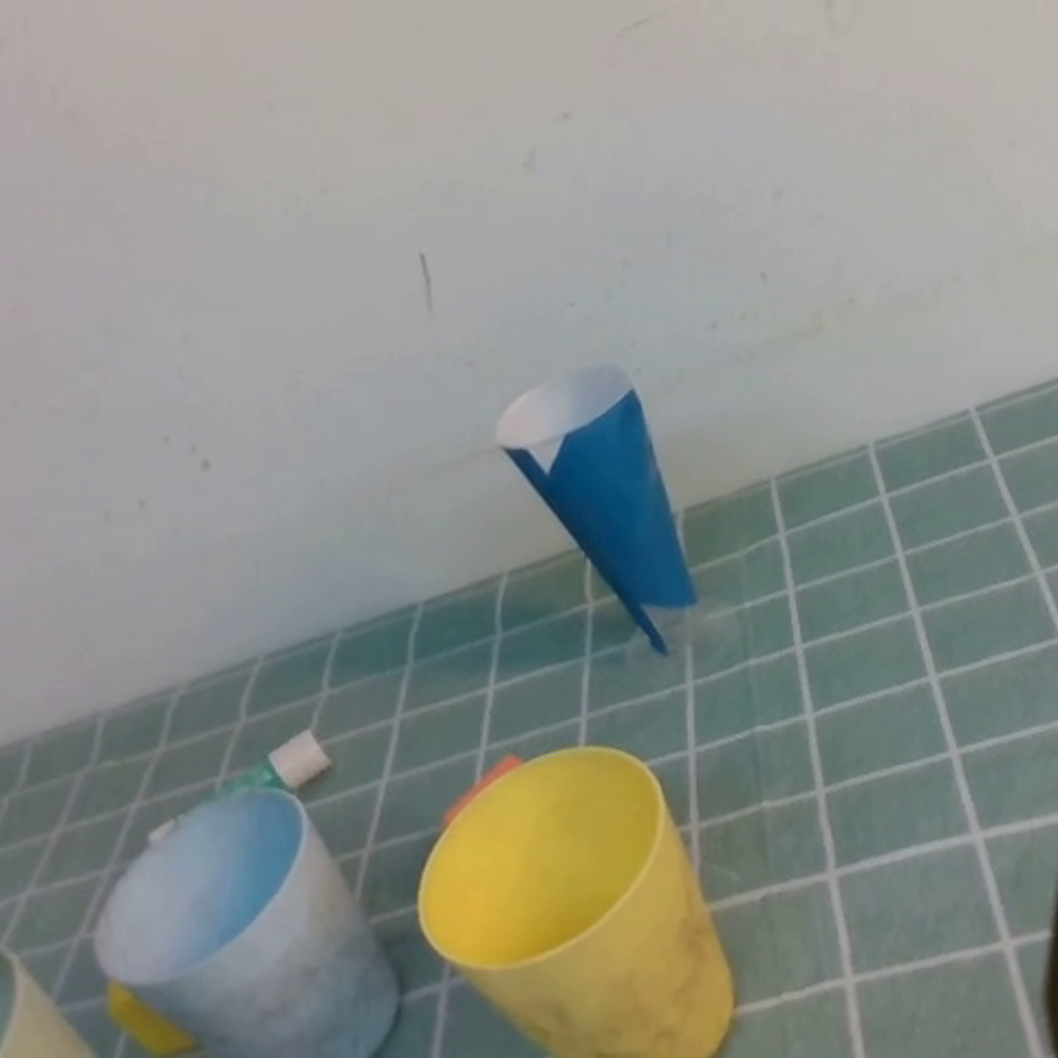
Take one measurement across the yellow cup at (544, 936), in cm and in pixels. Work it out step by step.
Actual span ≈ 7.3 cm
Opposite edges: (459, 969), (696, 880)
Apparent span = √((696 - 459)² + (969 - 880)²) = 253 px
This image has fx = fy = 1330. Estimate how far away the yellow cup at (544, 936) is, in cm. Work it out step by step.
Distance = focal length · actual span / apparent span = 1330 · 7.3 / 253 = 38.4 cm
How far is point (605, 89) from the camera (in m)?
0.533
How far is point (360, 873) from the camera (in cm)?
52.8
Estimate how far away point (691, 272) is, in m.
0.576
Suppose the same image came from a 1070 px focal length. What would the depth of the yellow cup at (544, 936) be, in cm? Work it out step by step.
Distance = focal length · actual span / apparent span = 1070 · 7.3 / 253 = 30.9 cm
